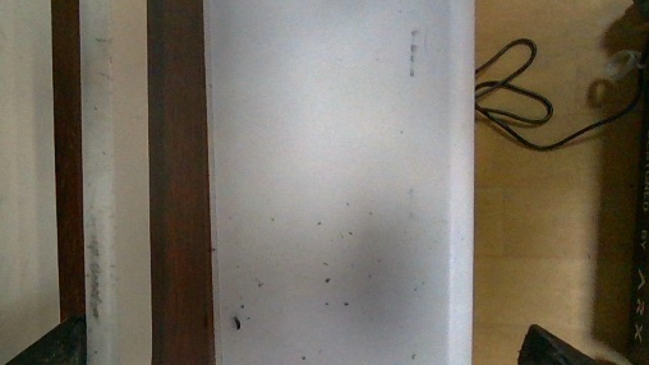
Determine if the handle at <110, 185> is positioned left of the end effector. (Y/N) Y
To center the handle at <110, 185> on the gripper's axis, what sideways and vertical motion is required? left by 1.5 inches, up by 1.2 inches
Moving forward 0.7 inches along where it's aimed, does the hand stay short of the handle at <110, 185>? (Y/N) N
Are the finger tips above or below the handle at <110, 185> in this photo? below
